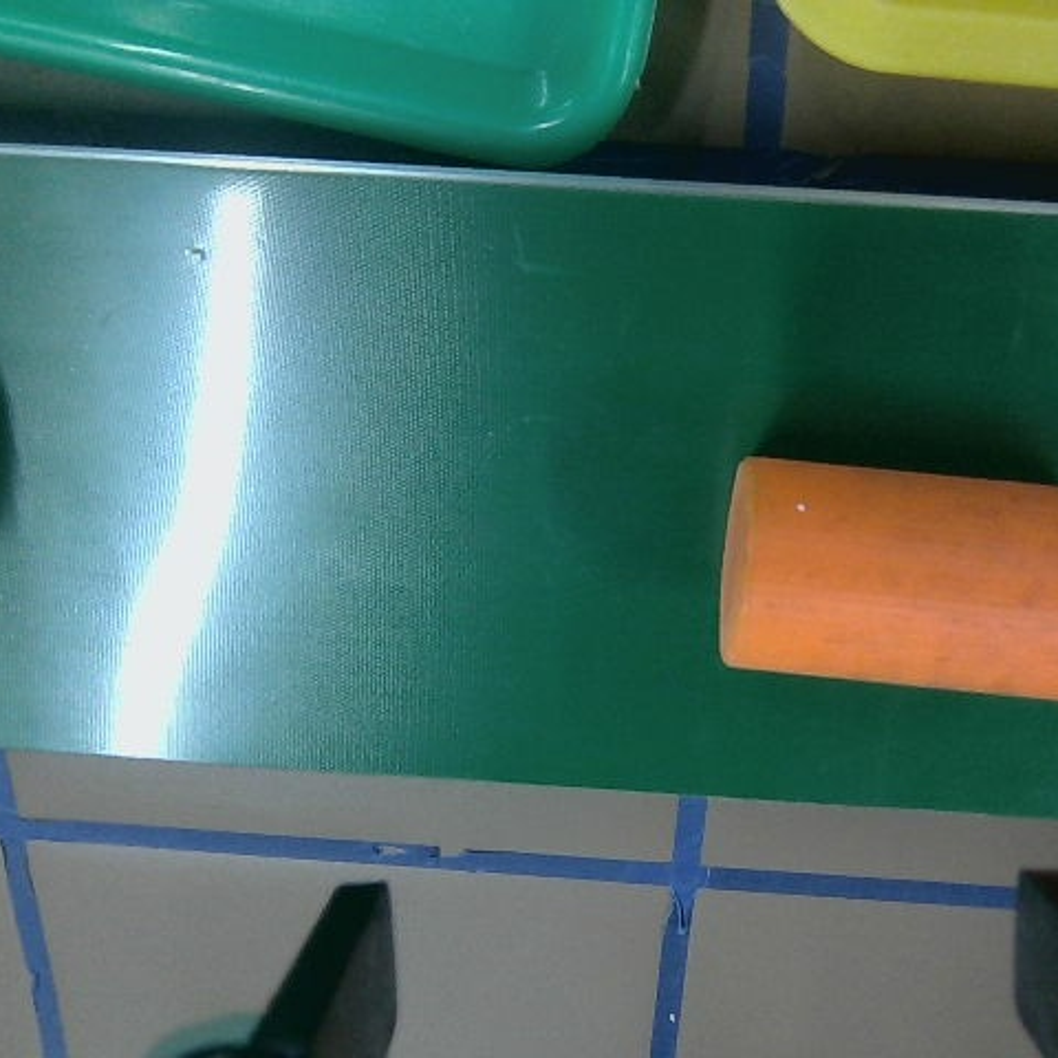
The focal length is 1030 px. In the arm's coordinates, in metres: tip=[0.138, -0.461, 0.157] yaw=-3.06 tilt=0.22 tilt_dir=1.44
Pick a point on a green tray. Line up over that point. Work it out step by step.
Green tray: at (516, 82)
Where the gripper would land: (688, 643)
Error right in the picture ≈ -0.041 m
Error up in the picture ≈ 0.131 m
Picture right, in the arm's axes = (cos(yaw), sin(yaw)) = (cos(-3.06), sin(-3.06)) = (-0.997, -0.082)
Picture up, in the arm's axes = (-sin(yaw), cos(yaw)) = (0.082, -0.997)
Move = error right × picture right + error up × picture up = -0.041 × (-0.997, -0.082) + 0.131 × (0.082, -0.997) = (0.052, -0.127) m
New position = tip + move = (0.138, -0.461) + (0.052, -0.127) = (0.190, -0.588) m
Distance to move = √(0.052² + (-0.127)²) = 0.137 m
Lined up to begin with (within 0.02 m)? 0.137 ≥ 0.02, so no
